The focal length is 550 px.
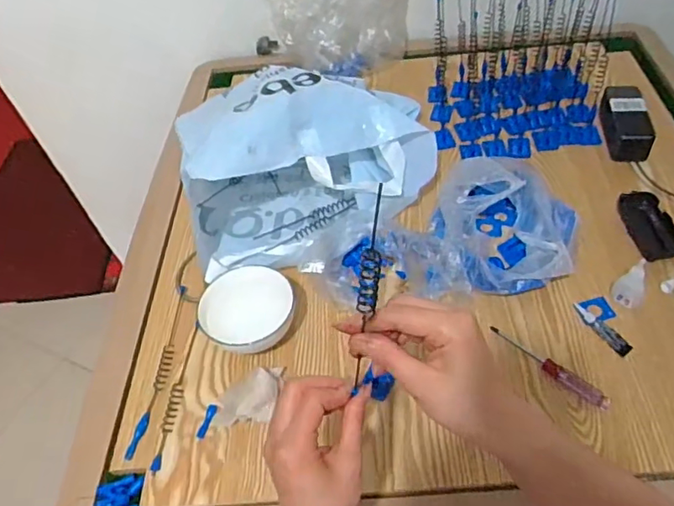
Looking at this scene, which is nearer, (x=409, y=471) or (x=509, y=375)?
(x=409, y=471)

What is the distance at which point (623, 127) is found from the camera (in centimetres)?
81.4

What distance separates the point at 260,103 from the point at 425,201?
275 mm

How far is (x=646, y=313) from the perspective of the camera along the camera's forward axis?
0.637m

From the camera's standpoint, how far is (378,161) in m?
0.813

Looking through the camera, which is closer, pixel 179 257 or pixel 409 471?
pixel 409 471

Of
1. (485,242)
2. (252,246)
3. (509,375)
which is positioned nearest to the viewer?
(509,375)

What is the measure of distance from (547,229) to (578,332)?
141 mm

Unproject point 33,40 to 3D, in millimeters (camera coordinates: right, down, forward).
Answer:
(-679, -477, 1286)

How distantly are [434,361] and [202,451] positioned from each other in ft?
1.231

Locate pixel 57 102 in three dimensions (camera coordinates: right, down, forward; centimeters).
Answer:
(-66.6, -35.8, 136.2)

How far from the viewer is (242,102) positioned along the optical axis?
2.600 ft

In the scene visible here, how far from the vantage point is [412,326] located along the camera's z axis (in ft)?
1.132

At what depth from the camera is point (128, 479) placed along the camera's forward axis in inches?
24.20

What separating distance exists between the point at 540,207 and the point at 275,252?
0.364 m

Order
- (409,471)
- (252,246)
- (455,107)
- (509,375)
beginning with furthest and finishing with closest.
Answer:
(455,107) > (252,246) > (509,375) > (409,471)

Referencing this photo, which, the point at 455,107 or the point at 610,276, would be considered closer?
the point at 610,276

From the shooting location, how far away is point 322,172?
2.416 ft

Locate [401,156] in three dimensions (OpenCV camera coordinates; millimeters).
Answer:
(93, -138, 780)

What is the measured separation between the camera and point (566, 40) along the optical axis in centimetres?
86.5

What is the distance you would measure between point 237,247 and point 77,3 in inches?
33.26

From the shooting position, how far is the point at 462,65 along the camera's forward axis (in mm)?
960

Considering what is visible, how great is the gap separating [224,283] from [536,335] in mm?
386
